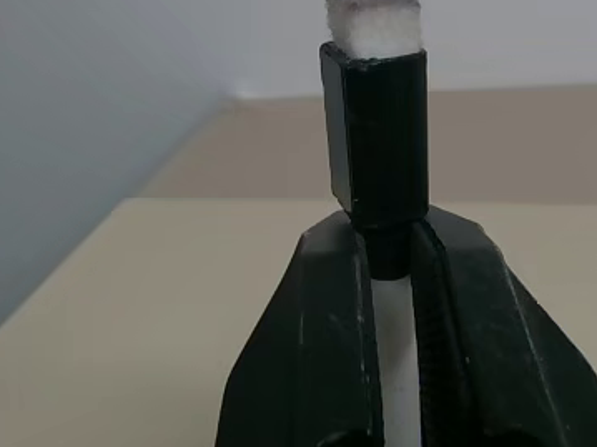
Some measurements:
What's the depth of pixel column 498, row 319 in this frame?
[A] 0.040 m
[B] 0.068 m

B

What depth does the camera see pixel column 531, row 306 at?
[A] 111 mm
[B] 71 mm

B

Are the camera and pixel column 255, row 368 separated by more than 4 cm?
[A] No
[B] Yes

B

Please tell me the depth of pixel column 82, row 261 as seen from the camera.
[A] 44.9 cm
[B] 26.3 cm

A

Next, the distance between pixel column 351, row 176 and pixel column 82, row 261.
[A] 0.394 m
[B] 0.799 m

A

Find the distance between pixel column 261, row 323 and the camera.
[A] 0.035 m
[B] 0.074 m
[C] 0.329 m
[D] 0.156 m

B

